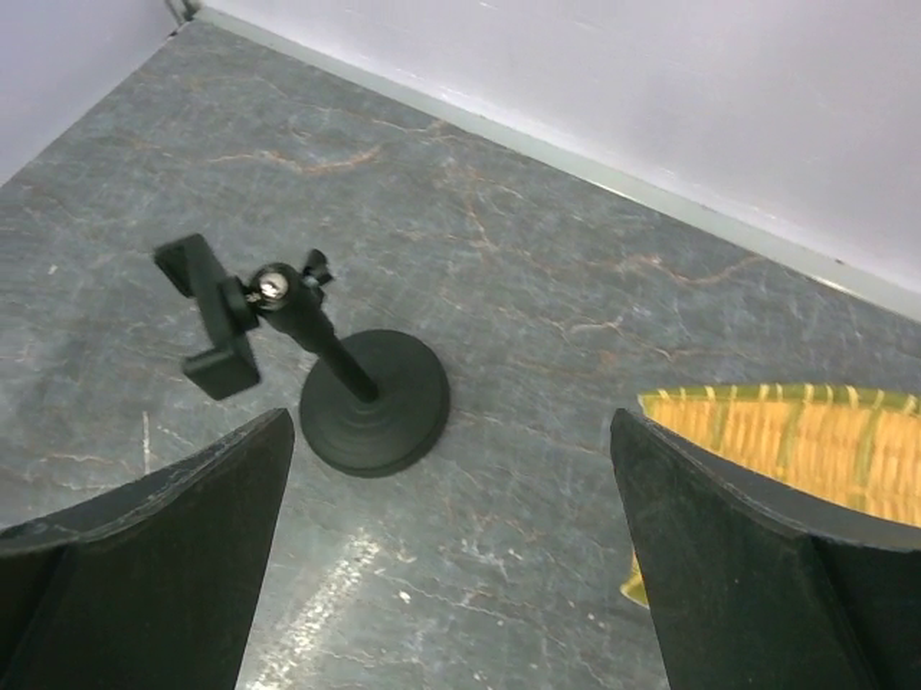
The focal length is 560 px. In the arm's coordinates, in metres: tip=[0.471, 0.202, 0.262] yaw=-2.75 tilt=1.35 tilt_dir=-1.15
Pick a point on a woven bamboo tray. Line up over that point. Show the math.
Woven bamboo tray: pixel (842, 444)
Going straight down, the gripper lands at: (500, 553)
Offset right in the image ≈ 0.216 m
Offset up in the image ≈ 0.054 m
Image right, in the arm's axes = (cos(yaw), sin(yaw)) = (cos(-2.75), sin(-2.75)) = (-0.924, -0.382)
Image up, in the arm's axes = (-sin(yaw), cos(yaw)) = (0.382, -0.924)
Move = offset right × image right + offset up × image up = 0.216 × (-0.924, -0.382) + 0.054 × (0.382, -0.924) = (-0.179, -0.132) m
New position = tip + move = (0.471, 0.202) + (-0.179, -0.132) = (0.292, 0.070) m
Length of the move = √((-0.179)² + (-0.132)²) = 0.222 m
Already lined up (within 0.02 m)? 0.222 ≥ 0.02, so no
